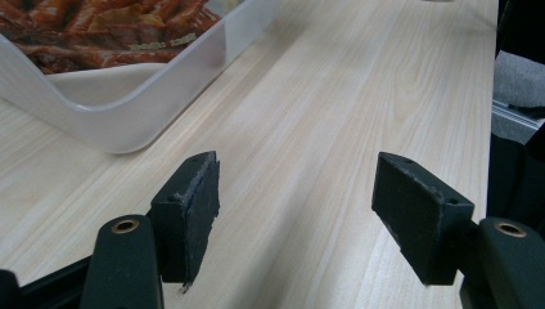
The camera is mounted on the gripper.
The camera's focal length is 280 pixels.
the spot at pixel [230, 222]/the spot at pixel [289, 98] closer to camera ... The spot at pixel [230, 222]
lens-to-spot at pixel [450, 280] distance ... 72 mm
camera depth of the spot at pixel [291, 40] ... 267 mm
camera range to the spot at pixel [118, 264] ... 54 mm
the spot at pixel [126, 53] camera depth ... 192 mm
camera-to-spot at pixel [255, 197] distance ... 168 mm
